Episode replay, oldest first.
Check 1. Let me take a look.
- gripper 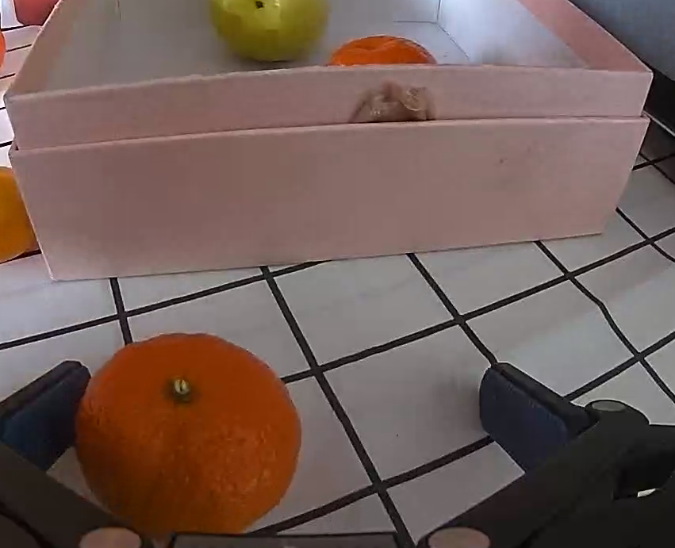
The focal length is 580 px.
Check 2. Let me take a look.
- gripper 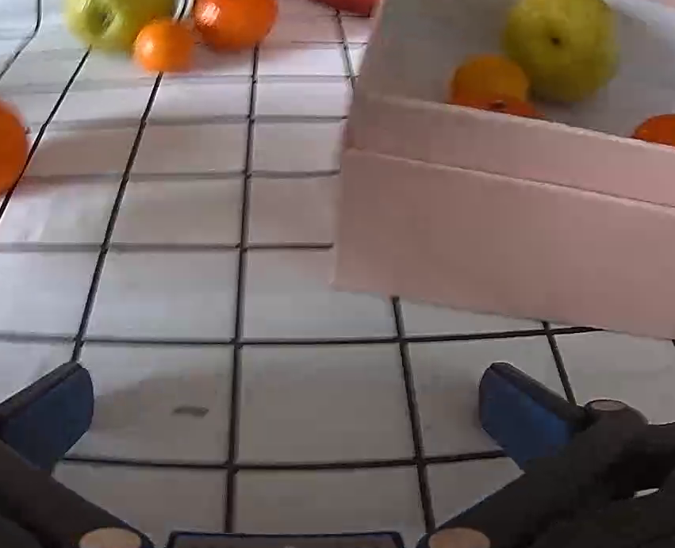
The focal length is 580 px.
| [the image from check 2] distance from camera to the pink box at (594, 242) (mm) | 154 |
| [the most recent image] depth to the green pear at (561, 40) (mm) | 240 |
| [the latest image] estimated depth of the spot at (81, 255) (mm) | 187 |
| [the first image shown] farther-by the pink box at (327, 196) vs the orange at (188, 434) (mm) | 66 |
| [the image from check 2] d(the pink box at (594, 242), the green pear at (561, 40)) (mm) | 133 |
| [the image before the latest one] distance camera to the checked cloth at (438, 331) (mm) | 176 |
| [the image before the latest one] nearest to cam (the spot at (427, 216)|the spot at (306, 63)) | spot at (427, 216) |
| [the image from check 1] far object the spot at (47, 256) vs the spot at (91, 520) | spot at (47, 256) |
